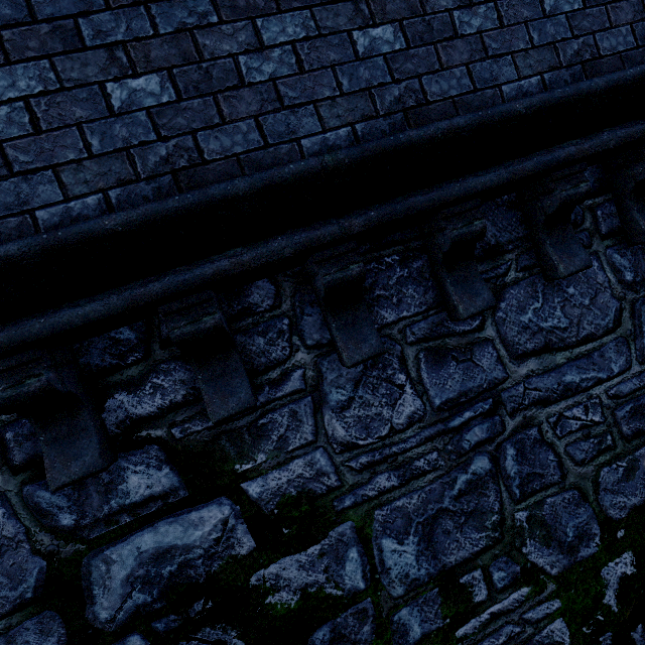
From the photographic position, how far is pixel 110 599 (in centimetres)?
219

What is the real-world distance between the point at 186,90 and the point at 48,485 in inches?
104

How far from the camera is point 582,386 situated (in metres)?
2.95

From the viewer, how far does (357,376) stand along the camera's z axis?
2545 millimetres

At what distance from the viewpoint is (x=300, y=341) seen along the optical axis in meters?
2.46

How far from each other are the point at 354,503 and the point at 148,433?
162 centimetres

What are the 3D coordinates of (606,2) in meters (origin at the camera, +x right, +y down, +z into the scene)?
(2.14, -2.41, 2.43)

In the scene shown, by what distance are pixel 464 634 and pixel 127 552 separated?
2.76 meters

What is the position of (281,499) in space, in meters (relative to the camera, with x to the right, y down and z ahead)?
(-0.31, 1.33, 2.42)

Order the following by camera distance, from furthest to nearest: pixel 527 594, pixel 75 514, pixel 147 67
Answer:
1. pixel 527 594
2. pixel 75 514
3. pixel 147 67

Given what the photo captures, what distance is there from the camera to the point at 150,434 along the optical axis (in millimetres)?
2256

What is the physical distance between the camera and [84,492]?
2172 mm

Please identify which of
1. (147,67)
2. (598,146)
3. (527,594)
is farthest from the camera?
(527,594)

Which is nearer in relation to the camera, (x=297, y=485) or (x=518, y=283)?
(x=297, y=485)

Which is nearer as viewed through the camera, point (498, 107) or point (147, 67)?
point (147, 67)

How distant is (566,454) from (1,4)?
4967mm

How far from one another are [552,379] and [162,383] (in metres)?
3.25

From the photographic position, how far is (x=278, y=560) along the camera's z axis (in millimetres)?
2412

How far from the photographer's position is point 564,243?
109 inches

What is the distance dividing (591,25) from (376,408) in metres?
3.30

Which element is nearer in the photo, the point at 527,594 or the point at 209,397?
the point at 209,397

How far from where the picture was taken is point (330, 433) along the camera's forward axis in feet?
8.20

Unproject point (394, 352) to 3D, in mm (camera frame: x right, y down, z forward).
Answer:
(583, 240, 2607)
